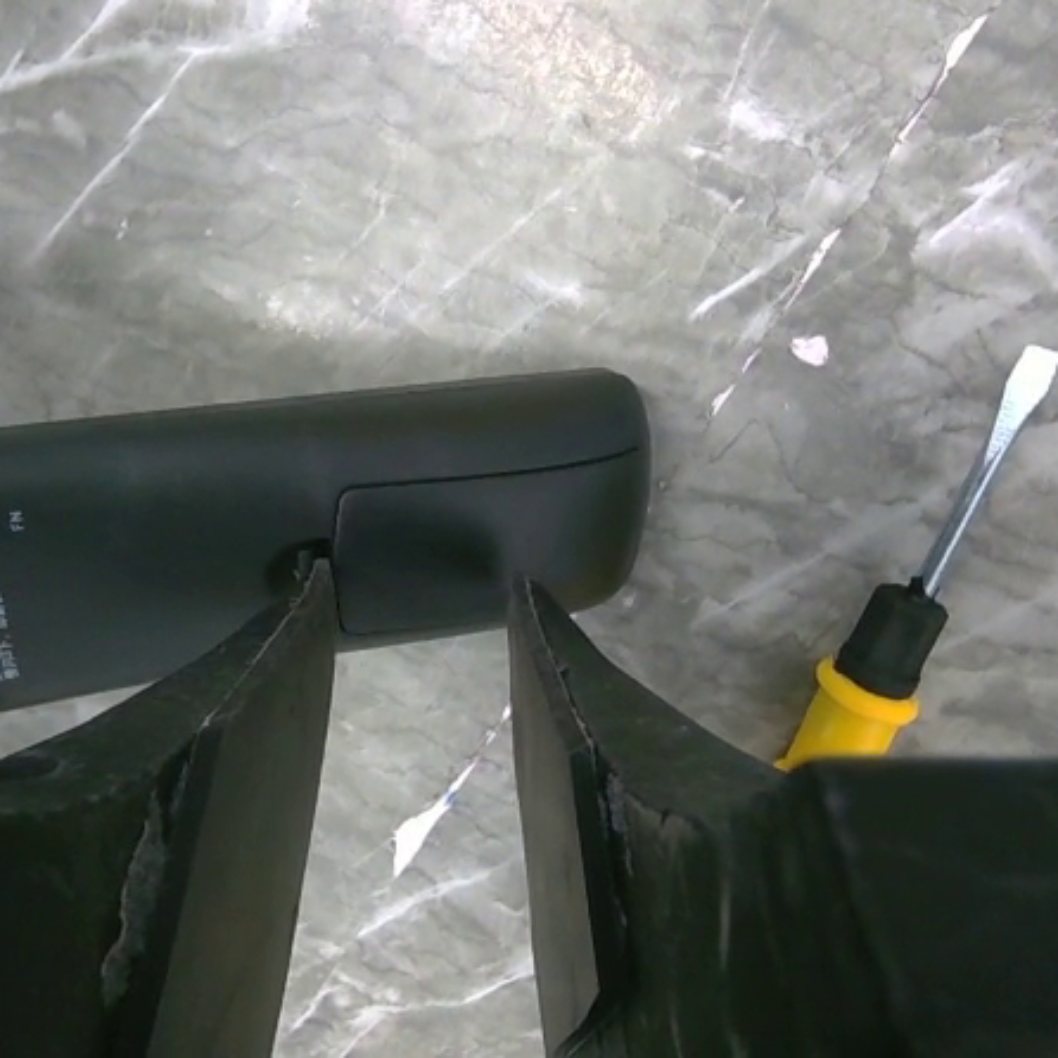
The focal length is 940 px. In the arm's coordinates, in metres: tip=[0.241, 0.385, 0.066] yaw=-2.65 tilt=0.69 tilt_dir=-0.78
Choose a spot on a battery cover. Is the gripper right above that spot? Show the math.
Battery cover: at (470, 542)
Going straight down, the gripper lands at: (428, 587)
Error right in the image ≈ 0.006 m
Error up in the image ≈ 0.007 m
Image right, in the arm's axes = (cos(yaw), sin(yaw)) = (cos(-2.65), sin(-2.65)) = (-0.882, -0.472)
Image up, in the arm's axes = (-sin(yaw), cos(yaw)) = (0.472, -0.882)
Move = error right × image right + error up × image up = 0.006 × (-0.882, -0.472) + 0.007 × (0.472, -0.882) = (-0.002, -0.009) m
Target = tip + move = (0.241, 0.385) + (-0.002, -0.009) = (0.239, 0.376) m
Length of the move = √((-0.002)² + (-0.009)²) = 0.009 m
Lined up (within 0.02 m)? 0.009 < 0.02, so yes
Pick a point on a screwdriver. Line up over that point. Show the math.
Screwdriver: at (902, 615)
Going straight down, the gripper lands at: (428, 587)
Error right in the image ≈ 0.080 m
Error up in the image ≈ -0.010 m
Image right, in the arm's axes = (cos(yaw), sin(yaw)) = (cos(-2.65), sin(-2.65)) = (-0.882, -0.472)
Image up, in the arm's axes = (-sin(yaw), cos(yaw)) = (0.472, -0.882)
Move = error right × image right + error up × image up = 0.080 × (-0.882, -0.472) + (-0.010) × (0.472, -0.882) = (-0.075, -0.029) m
Target = tip + move = (0.241, 0.385) + (-0.075, -0.029) = (0.166, 0.356) m
Length of the move = √((-0.075)² + (-0.029)²) = 0.080 m
Lined up already (within 0.02 m)? 0.080 ≥ 0.02, so no
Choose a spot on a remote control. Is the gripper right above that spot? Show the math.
Remote control: at (150, 525)
Going straight down, the gripper lands at: (428, 587)
Error right in the image ≈ -0.038 m
Error up in the image ≈ 0.014 m
Image right, in the arm's axes = (cos(yaw), sin(yaw)) = (cos(-2.65), sin(-2.65)) = (-0.882, -0.472)
Image up, in the arm's axes = (-sin(yaw), cos(yaw)) = (0.472, -0.882)
Move = error right × image right + error up × image up = -0.038 × (-0.882, -0.472) + 0.014 × (0.472, -0.882) = (0.040, 0.006) m
Target = tip + move = (0.241, 0.385) + (0.040, 0.006) = (0.281, 0.391) m
Length of the move = √(0.040² + 0.006²) = 0.040 m
Lined up (within 0.02 m)? 0.040 ≥ 0.02, so no
